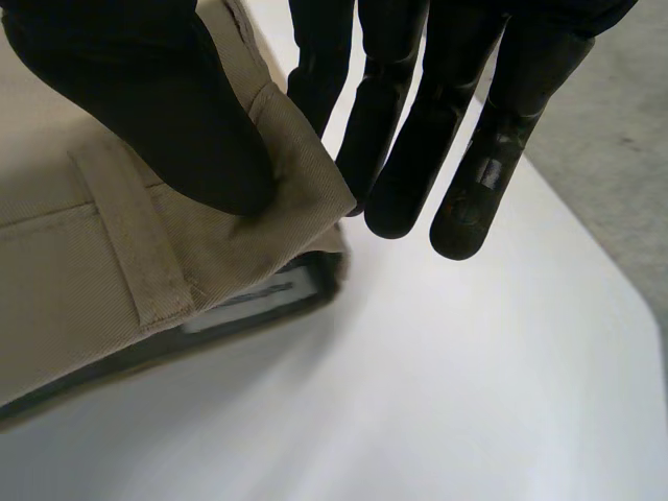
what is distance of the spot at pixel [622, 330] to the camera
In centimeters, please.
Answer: 50.6
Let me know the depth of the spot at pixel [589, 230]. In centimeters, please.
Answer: 61.0
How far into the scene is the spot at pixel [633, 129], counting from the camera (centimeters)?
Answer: 53.4
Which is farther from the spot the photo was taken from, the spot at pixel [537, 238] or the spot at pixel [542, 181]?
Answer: spot at pixel [542, 181]
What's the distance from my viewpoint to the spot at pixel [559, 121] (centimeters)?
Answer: 57.5
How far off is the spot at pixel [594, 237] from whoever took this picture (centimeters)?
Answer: 61.0
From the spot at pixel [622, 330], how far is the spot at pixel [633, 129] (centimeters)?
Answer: 26.1
